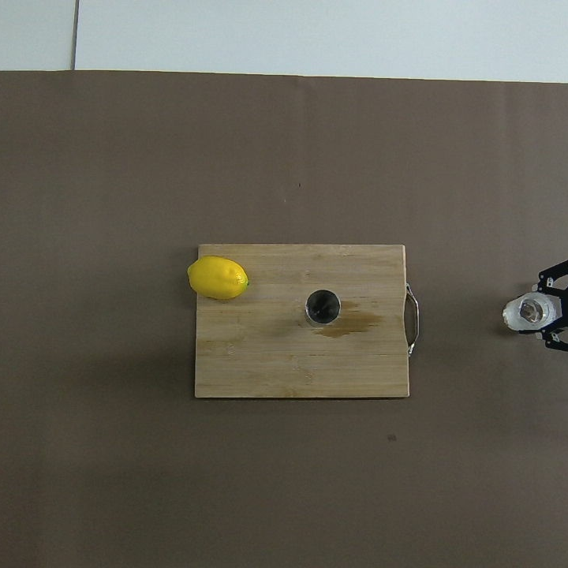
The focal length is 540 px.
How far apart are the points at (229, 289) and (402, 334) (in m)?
0.281
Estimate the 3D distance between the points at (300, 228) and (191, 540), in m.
0.516
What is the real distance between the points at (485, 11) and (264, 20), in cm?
39.4
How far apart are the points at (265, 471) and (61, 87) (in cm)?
72.7
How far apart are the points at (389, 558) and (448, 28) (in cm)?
88.7
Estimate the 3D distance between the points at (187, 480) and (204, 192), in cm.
46.0
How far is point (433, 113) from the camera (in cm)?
92.8
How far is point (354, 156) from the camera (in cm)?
91.8
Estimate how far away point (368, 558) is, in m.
0.822
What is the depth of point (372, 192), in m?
0.901
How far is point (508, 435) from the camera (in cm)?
85.3
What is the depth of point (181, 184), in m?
0.902
